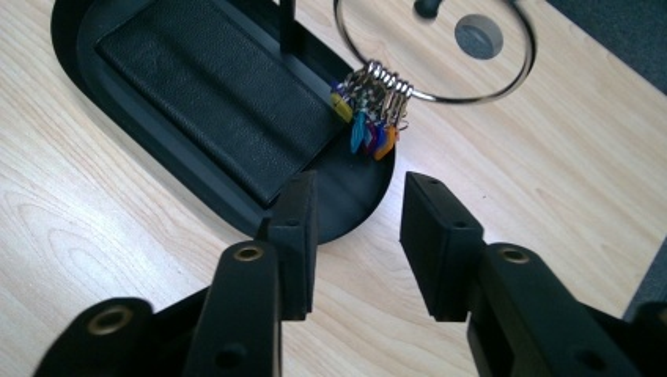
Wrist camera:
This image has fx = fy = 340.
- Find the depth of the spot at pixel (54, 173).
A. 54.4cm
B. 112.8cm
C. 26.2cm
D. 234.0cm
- C. 26.2cm
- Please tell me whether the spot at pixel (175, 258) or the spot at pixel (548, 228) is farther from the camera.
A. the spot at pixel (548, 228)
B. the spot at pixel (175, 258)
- A. the spot at pixel (548, 228)
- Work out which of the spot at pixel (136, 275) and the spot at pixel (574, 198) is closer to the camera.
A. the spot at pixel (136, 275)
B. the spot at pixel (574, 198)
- A. the spot at pixel (136, 275)
